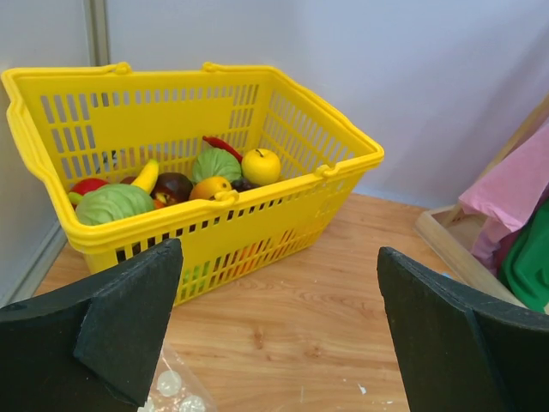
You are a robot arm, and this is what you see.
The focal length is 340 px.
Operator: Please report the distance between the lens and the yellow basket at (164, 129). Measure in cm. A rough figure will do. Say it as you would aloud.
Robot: fifty-nine centimetres
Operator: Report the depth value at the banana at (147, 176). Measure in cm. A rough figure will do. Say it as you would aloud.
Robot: fifty-six centimetres
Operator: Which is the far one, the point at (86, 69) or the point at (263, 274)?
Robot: the point at (263, 274)
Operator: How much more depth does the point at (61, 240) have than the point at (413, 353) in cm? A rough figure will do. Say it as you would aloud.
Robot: forty-six centimetres
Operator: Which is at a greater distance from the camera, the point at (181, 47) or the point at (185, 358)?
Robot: the point at (181, 47)
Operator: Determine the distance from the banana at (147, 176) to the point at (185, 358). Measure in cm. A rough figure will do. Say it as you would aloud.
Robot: twenty-nine centimetres
